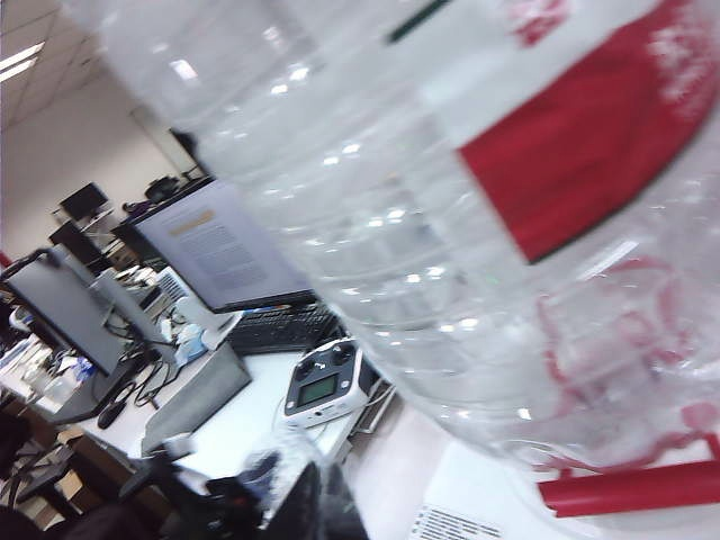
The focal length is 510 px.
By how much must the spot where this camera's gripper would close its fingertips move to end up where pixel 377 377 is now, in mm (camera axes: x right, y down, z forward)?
(28, 152, 789)

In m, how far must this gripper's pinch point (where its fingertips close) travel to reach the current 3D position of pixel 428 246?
0.127

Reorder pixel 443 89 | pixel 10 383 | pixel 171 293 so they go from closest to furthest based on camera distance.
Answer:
pixel 443 89, pixel 171 293, pixel 10 383

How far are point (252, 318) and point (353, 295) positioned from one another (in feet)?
3.873

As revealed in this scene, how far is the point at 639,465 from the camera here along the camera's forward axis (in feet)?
0.929

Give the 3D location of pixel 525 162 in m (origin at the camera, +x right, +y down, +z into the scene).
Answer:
(0.057, -0.038, 0.182)

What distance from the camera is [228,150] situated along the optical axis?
23.2 centimetres

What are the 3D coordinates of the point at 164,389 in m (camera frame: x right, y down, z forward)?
(-0.631, 0.380, 1.607)

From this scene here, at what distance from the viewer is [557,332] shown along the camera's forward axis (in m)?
0.216

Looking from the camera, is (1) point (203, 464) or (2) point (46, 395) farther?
(2) point (46, 395)

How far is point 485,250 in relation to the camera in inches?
7.96

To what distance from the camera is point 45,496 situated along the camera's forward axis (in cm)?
180.9

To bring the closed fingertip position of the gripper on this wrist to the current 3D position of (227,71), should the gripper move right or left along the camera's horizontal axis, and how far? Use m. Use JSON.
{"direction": "left", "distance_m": 0.046}

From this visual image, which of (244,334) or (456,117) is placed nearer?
(456,117)

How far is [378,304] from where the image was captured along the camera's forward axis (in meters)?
0.245

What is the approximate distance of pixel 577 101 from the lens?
0.176 meters

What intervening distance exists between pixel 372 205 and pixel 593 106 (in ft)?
0.285

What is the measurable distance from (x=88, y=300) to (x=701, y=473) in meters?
1.682

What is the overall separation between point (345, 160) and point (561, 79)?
0.082 meters

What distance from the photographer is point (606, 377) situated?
225 mm

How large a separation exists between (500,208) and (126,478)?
2537 mm

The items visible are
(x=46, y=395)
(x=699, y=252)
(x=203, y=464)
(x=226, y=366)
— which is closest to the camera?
(x=699, y=252)

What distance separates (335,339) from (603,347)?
829 mm

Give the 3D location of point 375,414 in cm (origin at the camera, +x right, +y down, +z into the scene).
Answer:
(1.5, 24.7, 86.5)

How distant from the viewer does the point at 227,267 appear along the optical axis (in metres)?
1.192

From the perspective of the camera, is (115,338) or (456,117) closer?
(456,117)

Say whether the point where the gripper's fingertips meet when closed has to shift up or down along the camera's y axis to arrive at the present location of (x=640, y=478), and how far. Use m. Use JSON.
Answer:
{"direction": "down", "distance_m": 0.079}
